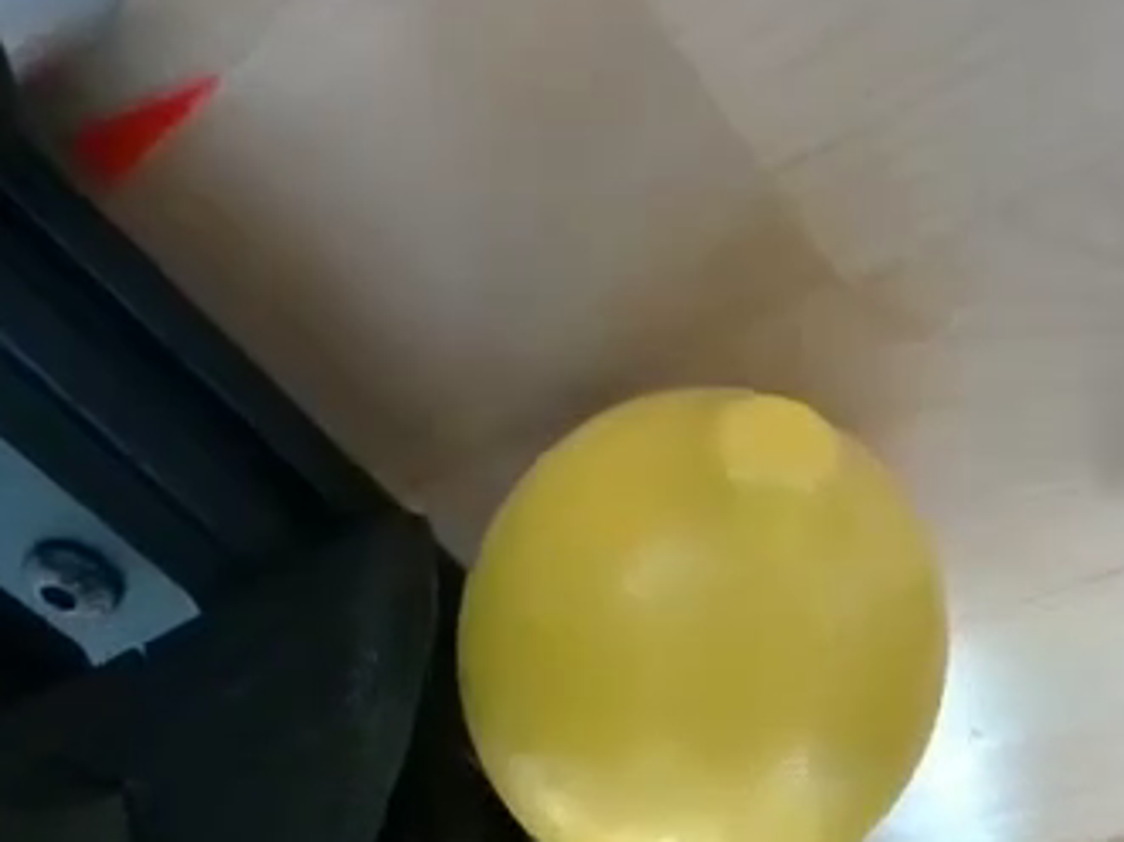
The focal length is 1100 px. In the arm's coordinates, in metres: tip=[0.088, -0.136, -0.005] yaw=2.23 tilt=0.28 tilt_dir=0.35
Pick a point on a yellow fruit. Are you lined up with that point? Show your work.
Yellow fruit: at (701, 643)
Going straight down, the gripper lands at: (757, 558)
Offset right in the picture ≈ -0.004 m
Offset up in the picture ≈ 0.012 m (measured in the arm's xy plane; from this camera angle, the point appears below the landing spot)
Picture right, in the arm's axes = (cos(yaw), sin(yaw)) = (cos(2.23), sin(2.23)) = (-0.612, 0.790)
Picture up, in the arm's axes = (-sin(yaw), cos(yaw)) = (-0.790, -0.612)
Move = offset right * picture right + offset up * picture up = -0.004 * (-0.612, 0.790) + 0.012 * (-0.790, -0.612) = (-0.007, -0.011) m
New position = tip + move = (0.088, -0.136) + (-0.007, -0.011) = (0.081, -0.147) m
Length of the move = sqrt((-0.007)^2 + (-0.011)^2) = 0.013 m
Lined up (within 0.02 m)? 0.013 < 0.02, so yes
